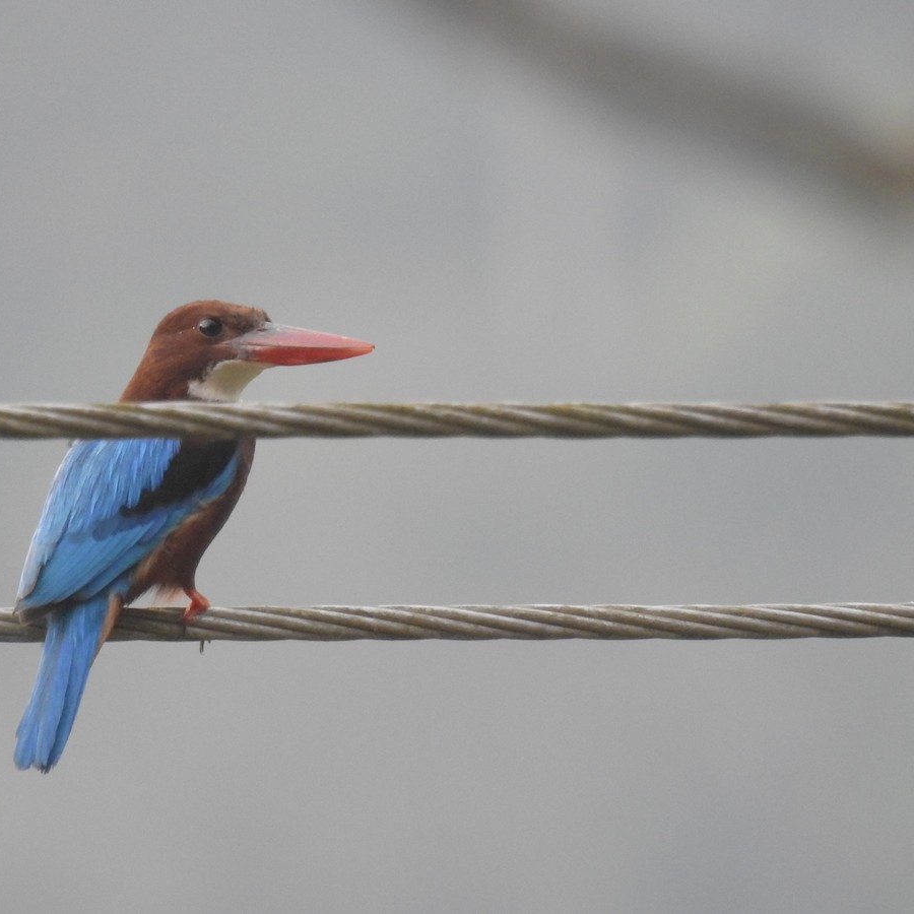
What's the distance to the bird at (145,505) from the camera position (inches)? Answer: 34.6in.
